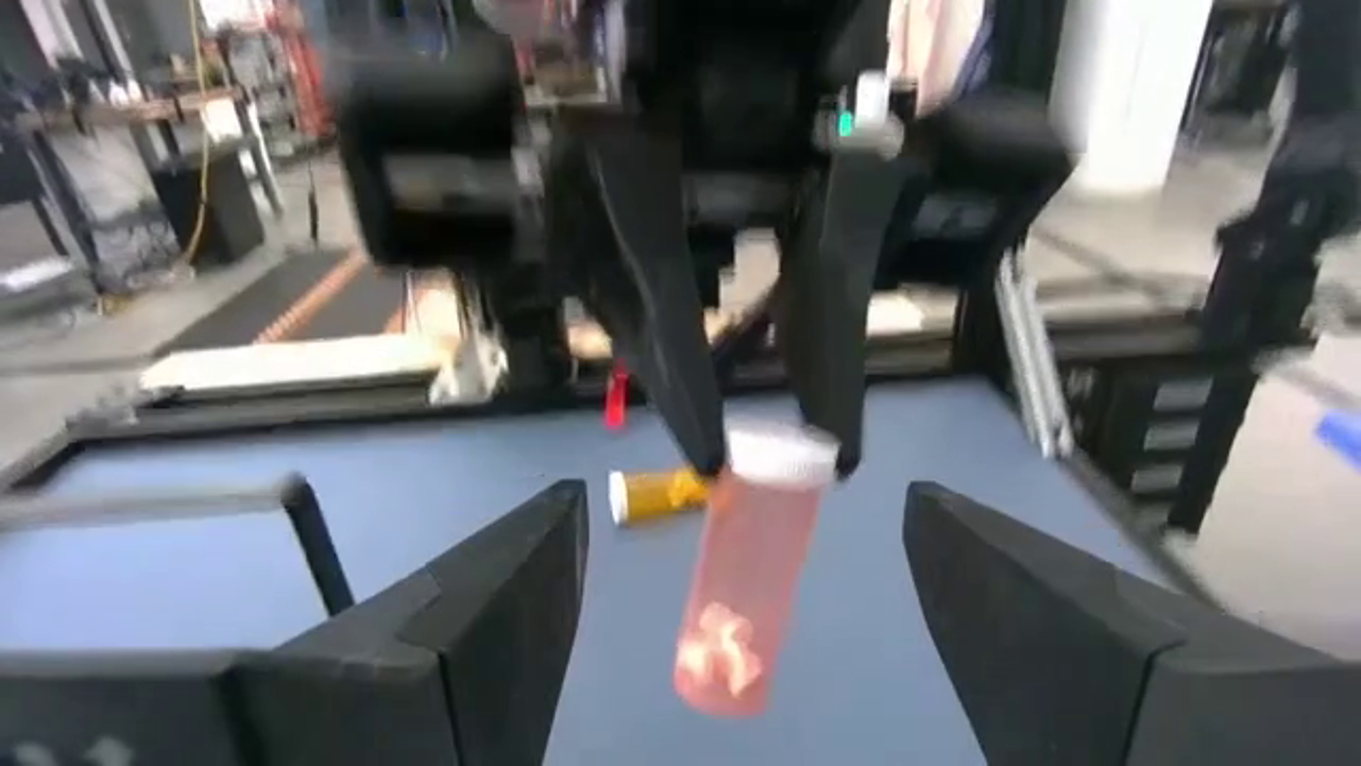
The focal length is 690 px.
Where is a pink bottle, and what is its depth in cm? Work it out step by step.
Location: (777, 477)
Edges: (701, 553), (796, 582)
Size in pixels = sqrt((796 - 701)^2 + (582 - 553)^2) = 99 px
True size ≈ 2.1 cm
Distance = focal length * true size / size in pixels = 690 * 2.1 / 99 = 14.6 cm
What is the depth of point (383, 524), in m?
0.442
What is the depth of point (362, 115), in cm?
15.0
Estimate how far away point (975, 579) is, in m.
0.084
